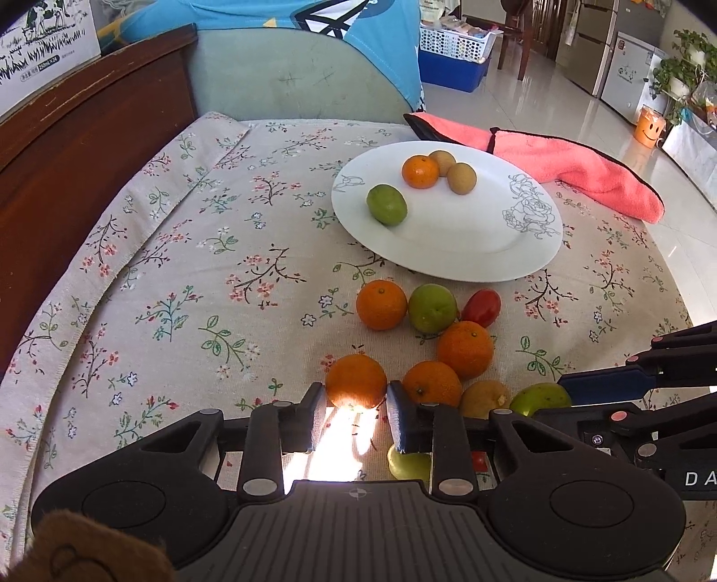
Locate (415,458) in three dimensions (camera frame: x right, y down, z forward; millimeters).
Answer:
(25, 65, 135)

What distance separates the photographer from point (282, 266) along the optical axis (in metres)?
0.236

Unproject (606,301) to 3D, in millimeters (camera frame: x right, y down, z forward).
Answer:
(203, -6, 219)

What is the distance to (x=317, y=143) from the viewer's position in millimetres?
367

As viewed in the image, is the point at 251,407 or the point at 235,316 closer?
the point at 251,407

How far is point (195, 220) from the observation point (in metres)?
0.276

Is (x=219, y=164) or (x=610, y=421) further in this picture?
(x=219, y=164)

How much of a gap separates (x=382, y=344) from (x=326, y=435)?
0.064m

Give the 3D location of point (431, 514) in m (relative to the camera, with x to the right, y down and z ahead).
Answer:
(0.013, 0.038, 0.053)

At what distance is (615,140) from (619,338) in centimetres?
201.4

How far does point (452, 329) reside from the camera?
7.06 inches

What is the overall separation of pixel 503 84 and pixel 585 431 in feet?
7.520

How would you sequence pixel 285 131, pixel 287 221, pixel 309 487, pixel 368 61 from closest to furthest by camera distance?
pixel 309 487 < pixel 287 221 < pixel 368 61 < pixel 285 131

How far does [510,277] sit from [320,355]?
137 millimetres

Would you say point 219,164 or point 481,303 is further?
point 219,164

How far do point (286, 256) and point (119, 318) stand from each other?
0.144 metres

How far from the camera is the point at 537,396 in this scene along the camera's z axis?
154 mm

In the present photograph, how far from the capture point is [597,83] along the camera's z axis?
1.814m

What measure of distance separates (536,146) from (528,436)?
0.358 m

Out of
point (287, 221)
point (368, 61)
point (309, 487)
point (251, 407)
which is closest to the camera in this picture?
point (309, 487)

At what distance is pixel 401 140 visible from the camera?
37.0cm

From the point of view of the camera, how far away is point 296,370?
0.625ft

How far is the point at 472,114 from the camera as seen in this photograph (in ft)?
4.078
